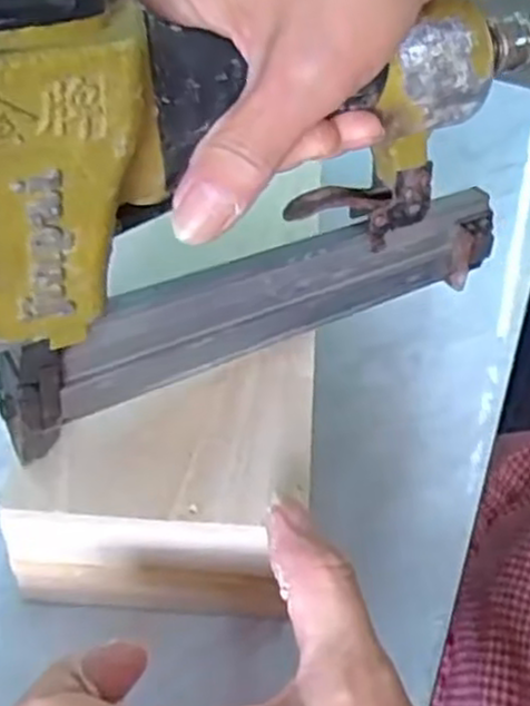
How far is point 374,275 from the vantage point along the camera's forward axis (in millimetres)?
329

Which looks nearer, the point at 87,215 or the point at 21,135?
the point at 21,135

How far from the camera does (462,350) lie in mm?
423

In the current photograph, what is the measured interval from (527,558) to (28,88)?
308 millimetres

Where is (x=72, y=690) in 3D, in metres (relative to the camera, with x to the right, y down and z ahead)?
(-0.051, 0.090, 0.250)

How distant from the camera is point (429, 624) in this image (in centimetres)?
33.9

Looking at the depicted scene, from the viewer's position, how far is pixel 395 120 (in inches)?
10.86

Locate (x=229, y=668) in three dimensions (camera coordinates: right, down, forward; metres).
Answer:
(-0.011, 0.111, 0.324)

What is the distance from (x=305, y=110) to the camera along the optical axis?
0.217 metres

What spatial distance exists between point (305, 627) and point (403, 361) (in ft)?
0.619

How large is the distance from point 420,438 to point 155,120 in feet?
0.723

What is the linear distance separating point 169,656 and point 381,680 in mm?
104

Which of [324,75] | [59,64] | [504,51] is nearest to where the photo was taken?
[59,64]

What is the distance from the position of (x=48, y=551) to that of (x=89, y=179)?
0.494 ft

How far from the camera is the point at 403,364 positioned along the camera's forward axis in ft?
1.366

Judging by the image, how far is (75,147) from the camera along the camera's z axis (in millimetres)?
198

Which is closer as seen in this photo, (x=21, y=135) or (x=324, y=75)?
(x=21, y=135)

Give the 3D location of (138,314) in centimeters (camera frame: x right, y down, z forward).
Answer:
(-4.2, -1.4, 27.8)

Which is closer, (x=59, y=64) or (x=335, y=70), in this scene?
(x=59, y=64)

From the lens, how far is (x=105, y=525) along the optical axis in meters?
0.291

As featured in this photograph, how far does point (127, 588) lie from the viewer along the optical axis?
1.052ft

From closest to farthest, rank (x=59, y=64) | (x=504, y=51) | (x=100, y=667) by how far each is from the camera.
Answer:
(x=59, y=64) → (x=100, y=667) → (x=504, y=51)

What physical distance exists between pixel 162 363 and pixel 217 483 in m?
0.045
